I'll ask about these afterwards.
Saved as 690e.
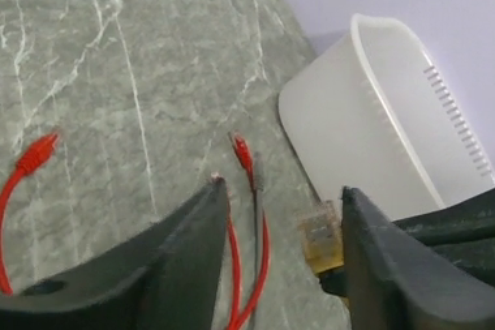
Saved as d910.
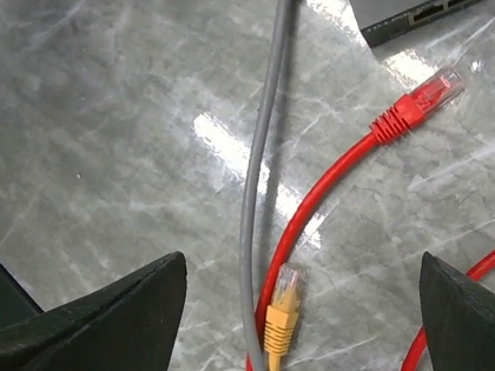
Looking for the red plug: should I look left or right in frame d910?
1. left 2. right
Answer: 2.
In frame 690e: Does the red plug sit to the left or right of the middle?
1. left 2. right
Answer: 1.
